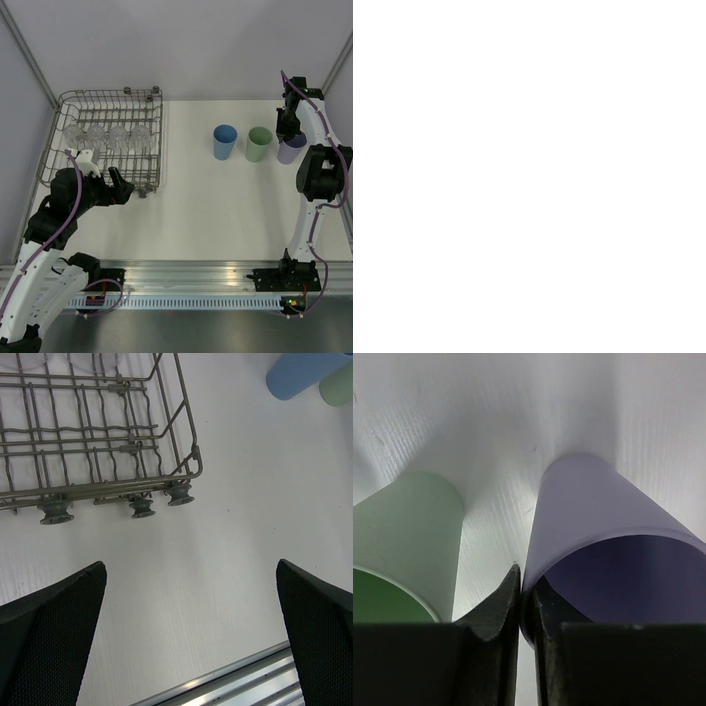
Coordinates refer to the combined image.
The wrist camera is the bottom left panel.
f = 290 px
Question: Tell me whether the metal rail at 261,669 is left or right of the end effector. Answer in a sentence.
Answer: Compared with the jaws, the metal rail at 261,669 is off to the right.

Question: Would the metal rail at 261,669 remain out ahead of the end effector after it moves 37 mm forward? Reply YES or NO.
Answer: NO

